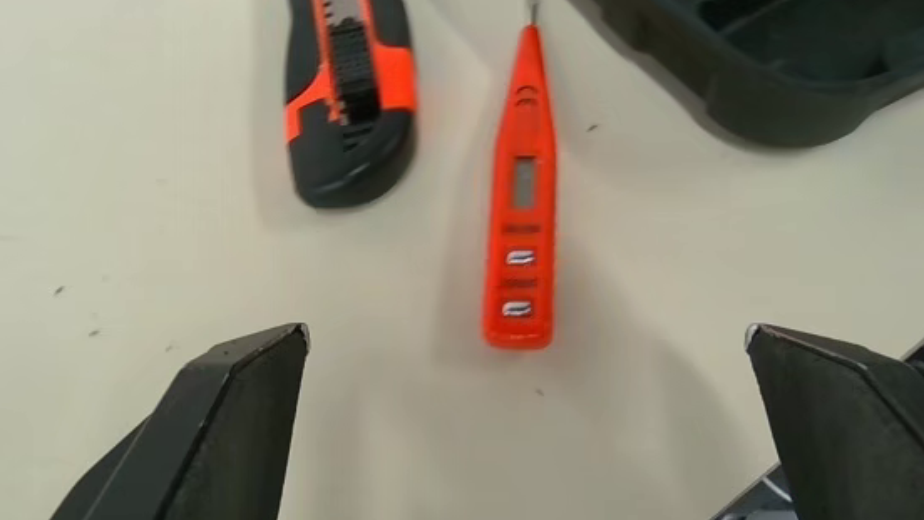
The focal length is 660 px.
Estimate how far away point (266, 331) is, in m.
0.097
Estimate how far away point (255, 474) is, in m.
0.079
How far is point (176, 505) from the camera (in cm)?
6.1
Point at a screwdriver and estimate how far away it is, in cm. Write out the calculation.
Pixel: (519, 275)
Edge pixels: (494, 168), (554, 169)
Size in the image = √((554 - 494)² + (169 - 168)²) = 60 px
Actual size ≈ 1.5 cm
Distance = focal length × actual size / size in the image = 660 × 1.5 / 60 = 16.5 cm
